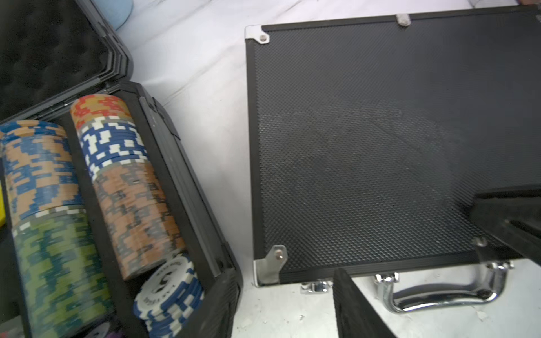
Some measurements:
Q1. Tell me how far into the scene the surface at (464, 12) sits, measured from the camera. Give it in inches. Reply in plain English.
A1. Roughly 6.7 in.

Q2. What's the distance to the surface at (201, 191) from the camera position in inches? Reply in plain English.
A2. 7.2 in or so.

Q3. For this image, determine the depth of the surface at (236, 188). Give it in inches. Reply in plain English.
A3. Looks like 7.5 in.

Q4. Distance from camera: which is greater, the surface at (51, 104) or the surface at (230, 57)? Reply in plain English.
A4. I'd go with the surface at (230, 57).

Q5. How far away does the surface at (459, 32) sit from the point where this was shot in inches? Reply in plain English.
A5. Roughly 6.5 in from the viewpoint.

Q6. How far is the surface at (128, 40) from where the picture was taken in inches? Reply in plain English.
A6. The depth is 9.4 in.

